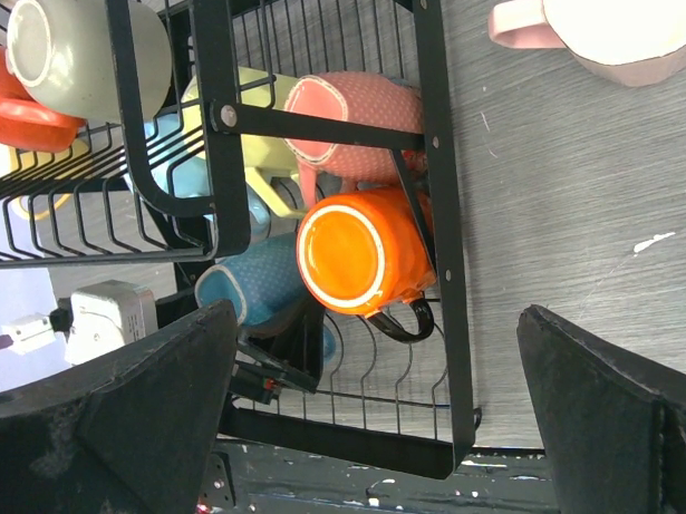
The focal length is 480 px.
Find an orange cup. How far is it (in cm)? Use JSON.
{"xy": [366, 269], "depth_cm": 31.7}
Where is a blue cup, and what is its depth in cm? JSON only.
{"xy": [251, 279], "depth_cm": 35.1}
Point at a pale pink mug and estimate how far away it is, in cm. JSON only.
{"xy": [350, 96], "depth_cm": 29.5}
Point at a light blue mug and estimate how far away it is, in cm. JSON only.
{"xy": [189, 184], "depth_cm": 18.8}
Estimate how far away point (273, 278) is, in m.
0.358
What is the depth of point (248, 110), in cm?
19.3
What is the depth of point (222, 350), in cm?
13.4
